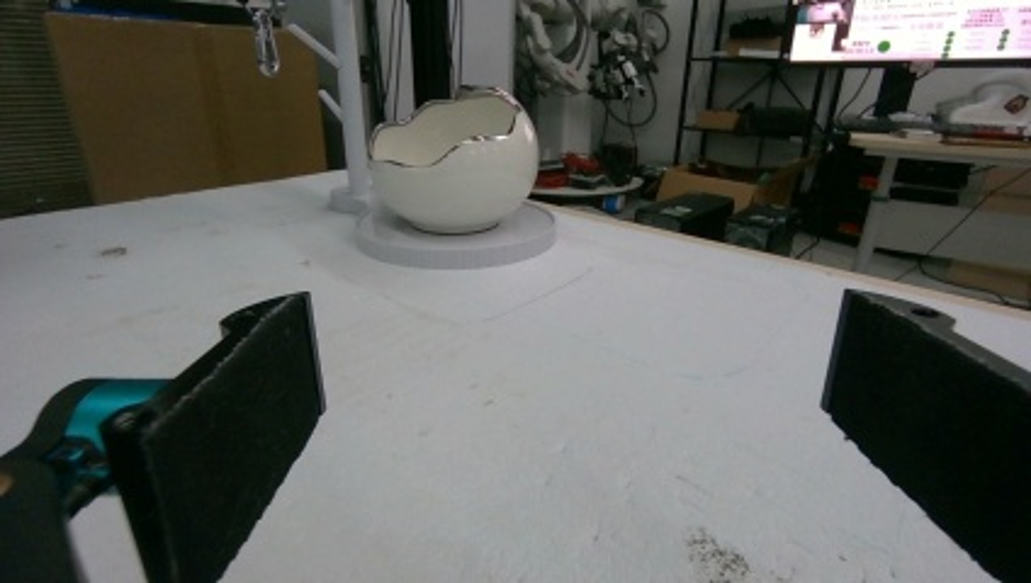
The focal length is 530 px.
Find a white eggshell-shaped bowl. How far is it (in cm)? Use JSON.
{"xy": [453, 159], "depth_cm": 36.0}
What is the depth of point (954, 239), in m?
1.482
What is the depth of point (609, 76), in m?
3.019
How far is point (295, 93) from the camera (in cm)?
195.0
